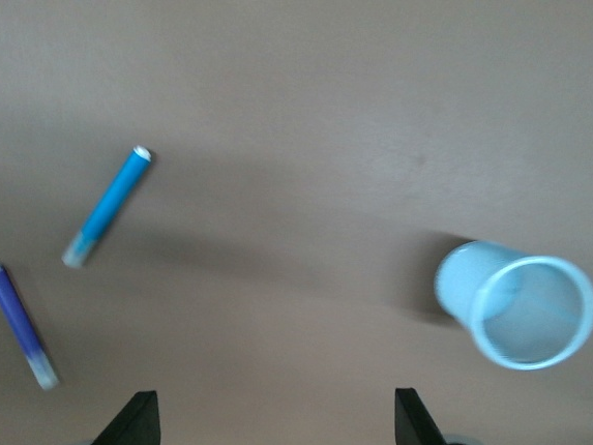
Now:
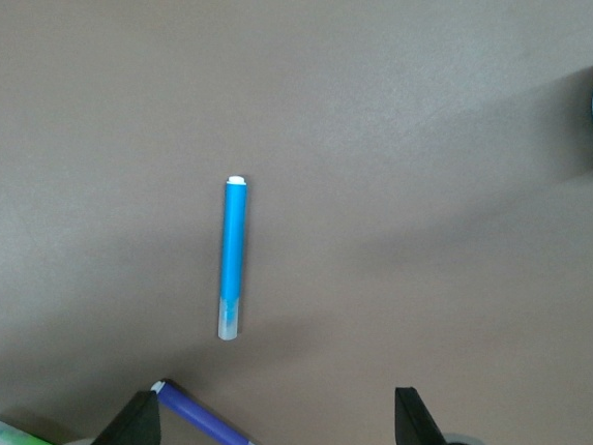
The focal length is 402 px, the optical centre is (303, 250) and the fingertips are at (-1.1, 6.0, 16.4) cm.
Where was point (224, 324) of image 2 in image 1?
[71, 251]
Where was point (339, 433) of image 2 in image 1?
[117, 386]
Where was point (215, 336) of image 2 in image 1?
[60, 255]
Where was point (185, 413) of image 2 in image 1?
[0, 297]
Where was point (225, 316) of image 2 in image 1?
[76, 245]
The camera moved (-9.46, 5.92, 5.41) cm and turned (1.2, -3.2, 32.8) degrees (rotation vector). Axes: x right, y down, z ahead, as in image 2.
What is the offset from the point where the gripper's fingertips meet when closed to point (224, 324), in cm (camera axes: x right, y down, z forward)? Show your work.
Match in image 1: (71, 251)
Lens distortion: small
With the camera's turn undone = (71, 251) rotated by (-1.2, 3.2, -32.8) degrees = (137, 375)
Shift in x = 137 − 224 = -87 px
Pixels from centre = 137 − 303 = -166 px
Depth = (focal length × move right − pixels from centre × move ahead) / shift = (402 × (-9.46) − (-166) × 5.41) / (-87) = (-3802.92 − (-898.06)) / (-87) = -2904.86 / (-87) = 33.4 cm
Right of the camera = (x − centre x) × depth / focal length = (224 − 303) × 33.4 / 402 = -6.6 cm
Down from the camera = (y − centre y) × depth / focal length = (324 − 250) × 33.4 / 402 = 6.1 cm
Offset = (right, down, depth) − fingertips = (-6.6, 6.1, 33.4) − (-1.1, 6.0, 16.4) = (-5.5, 0.1, 17.0) cm
Between the fingers? no
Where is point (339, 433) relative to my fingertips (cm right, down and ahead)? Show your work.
Match in image 1: (117, 386)
Lens distortion: small
With the camera's turn undone = (117, 386) rotated by (-1.2, 3.2, -32.8) degrees = (245, 465)
Shift in x = 245 − 339 = -94 px
Pixels from centre = 245 − 303 = -58 px
Depth = (focal length × move right − pixels from centre × move ahead) / shift = (402 × (-9.46) − (-58) × 5.41) / (-94) = (-3802.92 − (-313.78)) / (-94) = -3489.14 / (-94) = 37.1 cm
Right of the camera = (x − centre x) × depth / focal length = (339 − 303) × 37.1 / 402 = 3.3 cm
Down from the camera = (y − centre y) × depth / focal length = (433 − 250) × 37.1 / 402 = 16.9 cm
Offset = (right, down, depth) − fingertips = (3.3, 16.9, 37.1) − (-1.1, 6.0, 16.4) = (4.4, 10.9, 20.7) cm
Between the fingers? no
